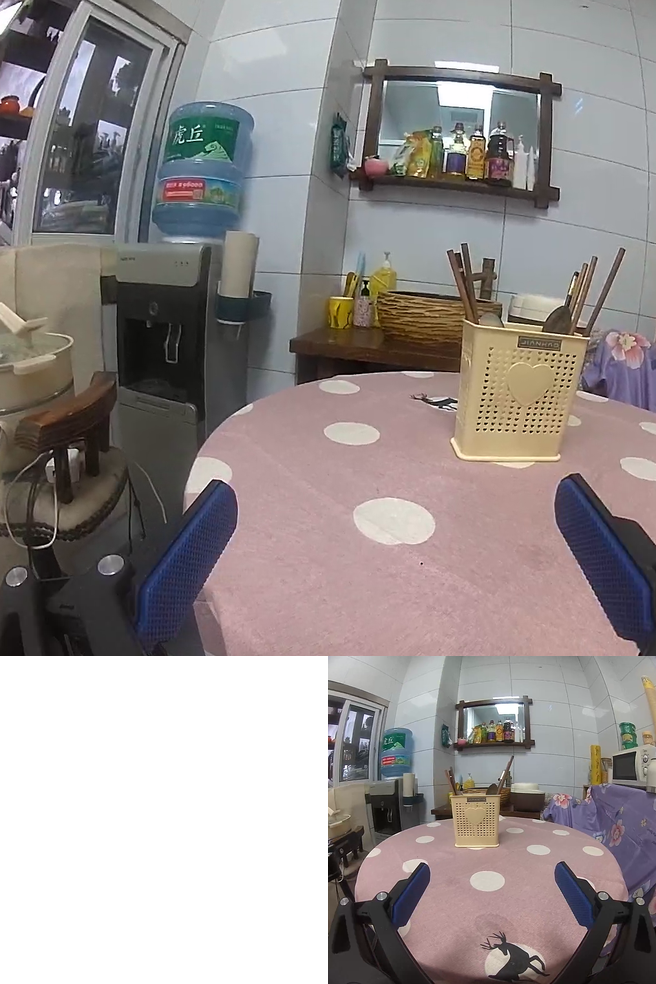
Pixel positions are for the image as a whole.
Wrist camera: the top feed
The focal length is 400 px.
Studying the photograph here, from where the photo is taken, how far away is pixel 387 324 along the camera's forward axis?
1.13m

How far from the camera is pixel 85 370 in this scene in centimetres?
95.4

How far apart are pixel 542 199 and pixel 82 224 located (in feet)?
4.94

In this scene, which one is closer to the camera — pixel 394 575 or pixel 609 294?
pixel 394 575

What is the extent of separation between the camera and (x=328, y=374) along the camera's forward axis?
44.36 inches

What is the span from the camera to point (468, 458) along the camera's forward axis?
40.5cm

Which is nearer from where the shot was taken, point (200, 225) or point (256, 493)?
point (256, 493)

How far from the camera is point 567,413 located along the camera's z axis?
388mm

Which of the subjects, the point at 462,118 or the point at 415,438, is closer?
the point at 415,438

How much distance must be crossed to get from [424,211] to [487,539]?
131.6cm

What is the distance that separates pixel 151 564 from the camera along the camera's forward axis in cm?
6.8

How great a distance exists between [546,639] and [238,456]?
33.7 cm

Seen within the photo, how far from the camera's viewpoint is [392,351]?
1.03 m

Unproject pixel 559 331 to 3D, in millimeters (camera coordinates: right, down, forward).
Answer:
(272, -1, 412)

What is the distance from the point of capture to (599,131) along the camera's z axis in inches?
45.05

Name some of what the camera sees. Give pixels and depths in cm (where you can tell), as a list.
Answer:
- woven basket [427, 314]: 102.6 cm
- rice cooker [1, 385]
- water dispenser [169, 320]
- round pink polka-dot table [395, 580]: 22.5 cm
- cream perforated utensil holder [515, 388]: 38.8 cm
- dark spoon [558, 318]: 41.5 cm

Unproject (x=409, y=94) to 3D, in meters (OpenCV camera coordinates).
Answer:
(0.283, -0.948, 1.377)

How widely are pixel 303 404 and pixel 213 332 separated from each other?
1.721ft
